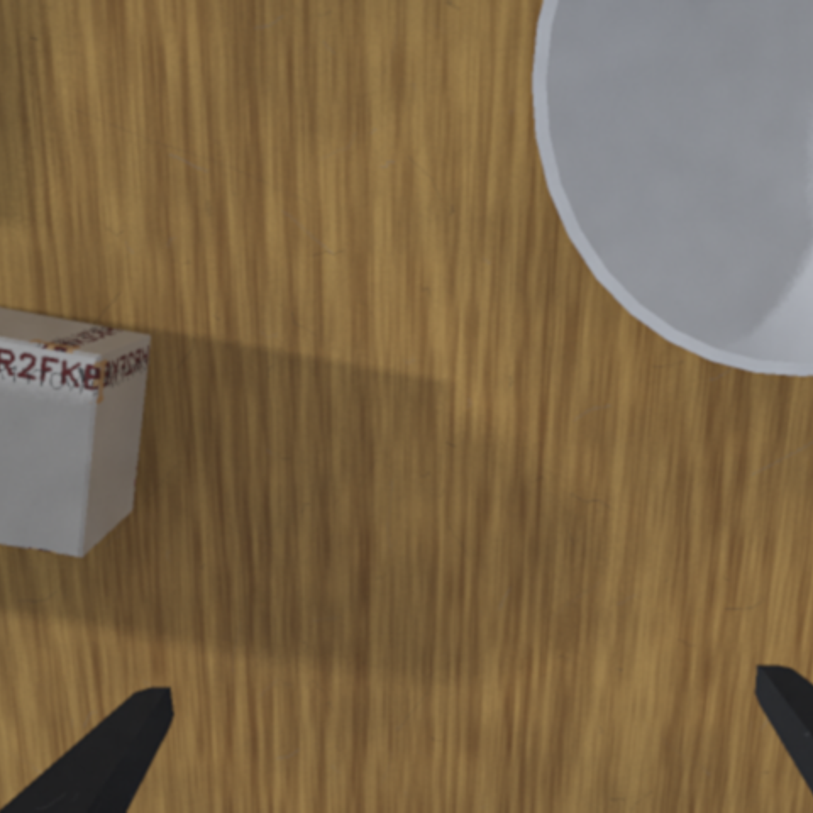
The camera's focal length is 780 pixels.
Fingertip proximity: the box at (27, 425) or the point at (590, 807)? Use a full sentence. Between the box and the point at (590, 807), the closer to the fingers is the box.
Check: the bowl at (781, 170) lies to the left of the end effector? No
Which way should the end effector shift to line up with the point at (278, 412), left or right? Use a full sentence. To reach the point at (278, 412), the hand has to go left.
how far forward must the claw go to be level with the bowl
Give it in cm. Use a full sentence. Ignoring sideways offset, the bowl is ahead of the fingertips along the gripper's pointing direction by 12.5 cm.
The point at (278, 412): how far in front of the fingers, along the direction the hand points, in cm? Use a full sentence. Along the gripper's pointing direction, the point at (278, 412) lies ahead of the fingertips by 12.7 cm.
